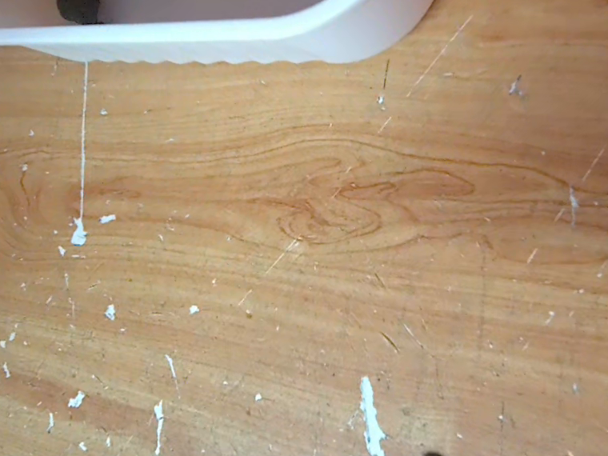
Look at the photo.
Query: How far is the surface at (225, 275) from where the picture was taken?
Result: 24.5cm
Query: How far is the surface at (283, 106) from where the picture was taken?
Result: 23.6cm
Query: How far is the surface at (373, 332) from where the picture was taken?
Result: 21.1cm
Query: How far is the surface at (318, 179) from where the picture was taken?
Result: 22.6cm
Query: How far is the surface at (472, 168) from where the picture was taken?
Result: 19.6cm
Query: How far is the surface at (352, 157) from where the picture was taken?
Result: 21.9cm
